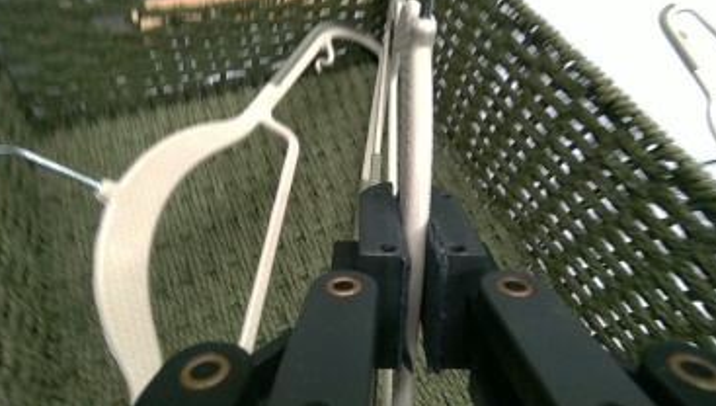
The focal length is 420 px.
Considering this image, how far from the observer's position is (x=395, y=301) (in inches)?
3.18

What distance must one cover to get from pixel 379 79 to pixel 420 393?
217 millimetres

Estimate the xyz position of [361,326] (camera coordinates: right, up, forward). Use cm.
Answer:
(0.1, -1.8, 6.3)

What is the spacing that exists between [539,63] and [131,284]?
0.658 ft

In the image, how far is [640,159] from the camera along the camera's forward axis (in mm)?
169

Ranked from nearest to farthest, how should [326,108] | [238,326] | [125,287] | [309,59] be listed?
[125,287]
[238,326]
[309,59]
[326,108]

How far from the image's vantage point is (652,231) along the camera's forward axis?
17.5cm

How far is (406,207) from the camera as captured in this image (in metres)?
0.091

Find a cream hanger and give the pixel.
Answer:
[412,137]

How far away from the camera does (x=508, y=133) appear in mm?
240

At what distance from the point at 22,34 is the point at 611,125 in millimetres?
296

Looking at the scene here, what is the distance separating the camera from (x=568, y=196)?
0.690ft

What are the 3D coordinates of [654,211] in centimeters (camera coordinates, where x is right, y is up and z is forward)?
(12.2, -0.4, 17.2)

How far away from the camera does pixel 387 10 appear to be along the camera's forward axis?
31.5cm

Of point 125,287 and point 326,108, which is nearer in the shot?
point 125,287

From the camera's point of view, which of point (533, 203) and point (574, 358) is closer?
point (574, 358)

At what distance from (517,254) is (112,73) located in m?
0.275

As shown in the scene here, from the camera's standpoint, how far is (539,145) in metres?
0.218
